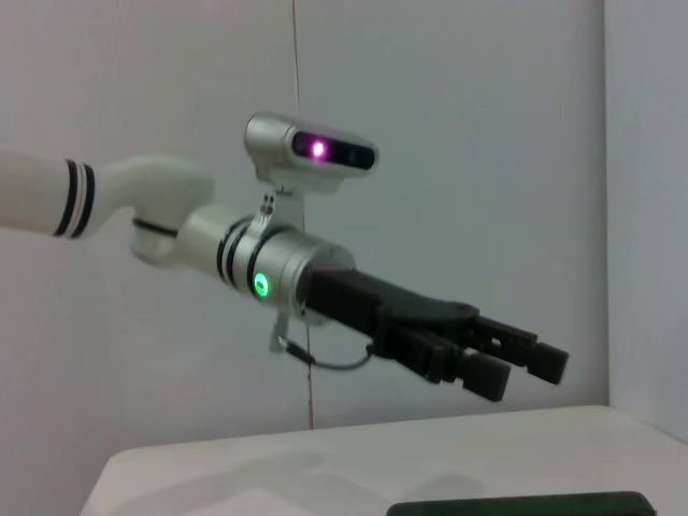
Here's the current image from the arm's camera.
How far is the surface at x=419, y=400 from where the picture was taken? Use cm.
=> Approx. 78.6 centimetres.
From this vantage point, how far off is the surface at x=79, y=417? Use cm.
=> Approx. 71.5 centimetres.
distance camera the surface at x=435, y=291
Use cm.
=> Approx. 77.3 centimetres.
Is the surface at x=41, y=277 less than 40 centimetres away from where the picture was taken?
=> No.
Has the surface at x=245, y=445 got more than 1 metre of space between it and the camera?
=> No.
